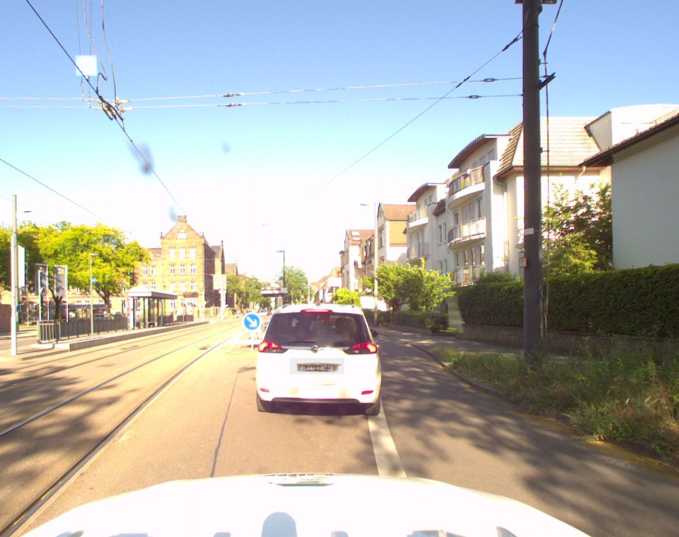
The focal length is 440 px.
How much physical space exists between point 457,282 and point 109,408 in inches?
1059

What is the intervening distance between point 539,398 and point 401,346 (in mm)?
11770

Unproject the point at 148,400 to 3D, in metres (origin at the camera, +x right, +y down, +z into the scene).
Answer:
(-3.32, 2.26, 7.13)

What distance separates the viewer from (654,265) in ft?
34.8

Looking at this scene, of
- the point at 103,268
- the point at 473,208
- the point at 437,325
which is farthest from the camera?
the point at 103,268

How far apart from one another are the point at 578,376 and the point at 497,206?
21.0m

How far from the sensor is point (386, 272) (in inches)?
1375

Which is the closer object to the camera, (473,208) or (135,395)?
(135,395)

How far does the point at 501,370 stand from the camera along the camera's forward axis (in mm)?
8575

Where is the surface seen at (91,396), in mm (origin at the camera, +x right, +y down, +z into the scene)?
(-4579, 2322, 7467)

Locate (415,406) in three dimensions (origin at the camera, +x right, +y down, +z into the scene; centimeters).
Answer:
(119, 219, 705)

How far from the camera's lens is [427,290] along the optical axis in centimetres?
2847

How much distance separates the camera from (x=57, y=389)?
809 cm

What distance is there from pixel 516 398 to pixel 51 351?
615 inches

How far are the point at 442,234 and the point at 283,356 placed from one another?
3044 centimetres

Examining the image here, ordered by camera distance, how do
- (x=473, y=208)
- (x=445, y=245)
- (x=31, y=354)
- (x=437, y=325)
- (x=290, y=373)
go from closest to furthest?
1. (x=290, y=373)
2. (x=31, y=354)
3. (x=437, y=325)
4. (x=473, y=208)
5. (x=445, y=245)

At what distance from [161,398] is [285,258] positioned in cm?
1859

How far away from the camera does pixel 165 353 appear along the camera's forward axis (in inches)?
606

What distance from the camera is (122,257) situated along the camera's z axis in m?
54.8

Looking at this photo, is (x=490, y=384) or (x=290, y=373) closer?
(x=290, y=373)

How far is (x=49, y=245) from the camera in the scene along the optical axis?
49683mm

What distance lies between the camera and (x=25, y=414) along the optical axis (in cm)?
603

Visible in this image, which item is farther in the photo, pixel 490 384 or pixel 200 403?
pixel 490 384
